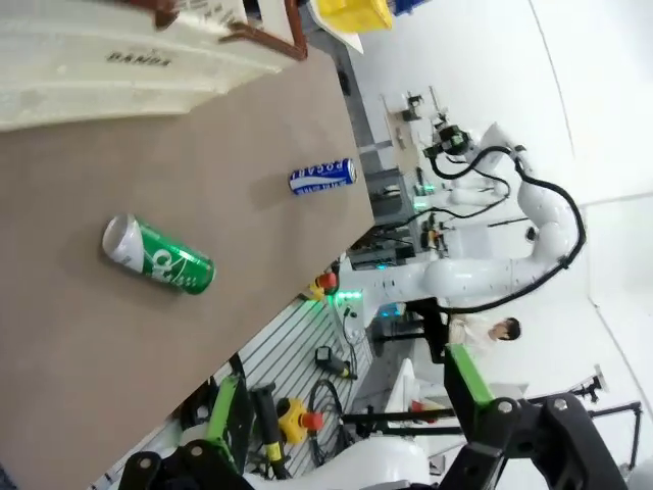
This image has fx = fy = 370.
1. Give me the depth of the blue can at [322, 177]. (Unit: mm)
Approximately 717 mm.
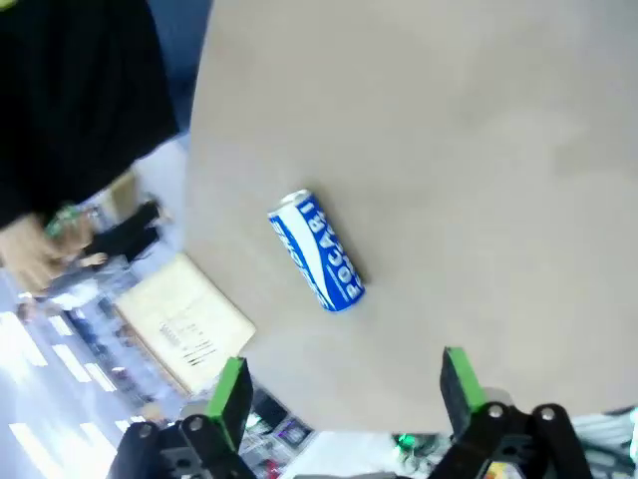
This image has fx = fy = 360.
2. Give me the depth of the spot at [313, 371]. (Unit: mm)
Approximately 709 mm.
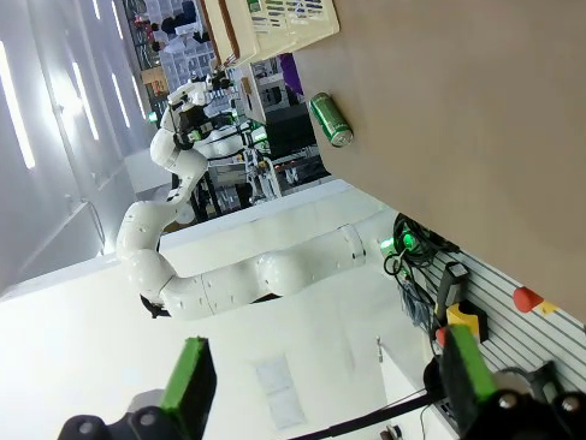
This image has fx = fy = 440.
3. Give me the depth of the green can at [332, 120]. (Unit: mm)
Approximately 899 mm.
